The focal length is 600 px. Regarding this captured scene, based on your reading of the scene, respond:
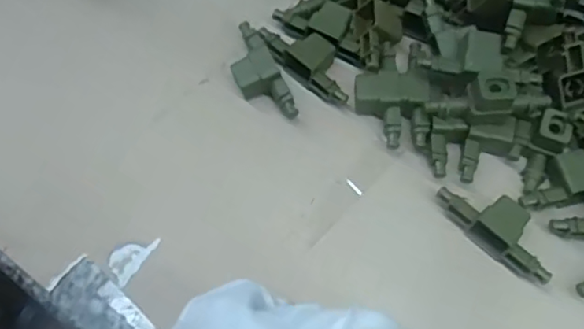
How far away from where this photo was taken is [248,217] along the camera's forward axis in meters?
0.333

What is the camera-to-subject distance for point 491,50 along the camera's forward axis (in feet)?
1.054

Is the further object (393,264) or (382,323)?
(393,264)

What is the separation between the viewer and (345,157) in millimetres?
340

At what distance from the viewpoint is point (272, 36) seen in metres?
0.362

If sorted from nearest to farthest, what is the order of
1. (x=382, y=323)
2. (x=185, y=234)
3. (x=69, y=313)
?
(x=382, y=323), (x=69, y=313), (x=185, y=234)

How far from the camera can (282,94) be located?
341 millimetres

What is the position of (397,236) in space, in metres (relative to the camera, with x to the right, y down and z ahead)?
(0.057, 0.039, 0.324)

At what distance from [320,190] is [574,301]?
0.143m

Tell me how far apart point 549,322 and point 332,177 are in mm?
135

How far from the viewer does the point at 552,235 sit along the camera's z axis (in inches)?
12.68

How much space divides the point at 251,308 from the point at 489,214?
16.7cm

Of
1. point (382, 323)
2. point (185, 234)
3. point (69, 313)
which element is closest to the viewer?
point (382, 323)

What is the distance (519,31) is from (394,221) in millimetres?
128

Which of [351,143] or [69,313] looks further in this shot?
[351,143]

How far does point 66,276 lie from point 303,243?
0.124 meters

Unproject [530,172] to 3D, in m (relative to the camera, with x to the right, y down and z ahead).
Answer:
(0.134, 0.005, 0.334)

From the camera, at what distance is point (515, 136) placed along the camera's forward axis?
33.1cm

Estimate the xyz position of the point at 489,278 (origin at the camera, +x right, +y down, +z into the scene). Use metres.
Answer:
(0.105, 0.060, 0.316)

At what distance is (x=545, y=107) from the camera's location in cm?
32.8

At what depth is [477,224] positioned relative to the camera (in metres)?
0.310

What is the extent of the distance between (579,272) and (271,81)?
195 millimetres
